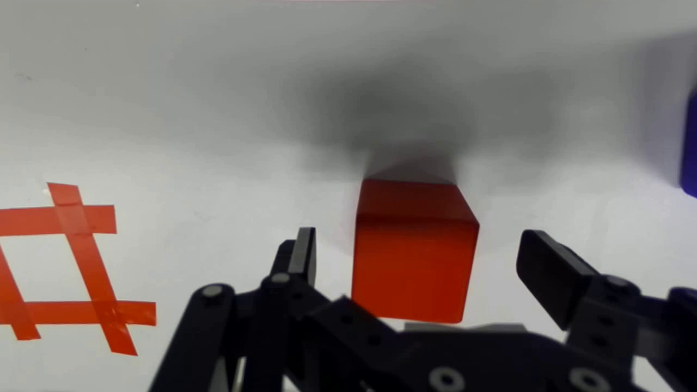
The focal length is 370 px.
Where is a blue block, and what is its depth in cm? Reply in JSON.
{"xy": [692, 146], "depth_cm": 17.2}
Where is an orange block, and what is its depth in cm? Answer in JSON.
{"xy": [415, 272], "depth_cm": 15.7}
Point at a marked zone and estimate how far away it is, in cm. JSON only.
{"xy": [88, 256], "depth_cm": 23.1}
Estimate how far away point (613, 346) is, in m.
0.083
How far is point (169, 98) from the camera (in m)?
0.192
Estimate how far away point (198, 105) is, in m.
0.192
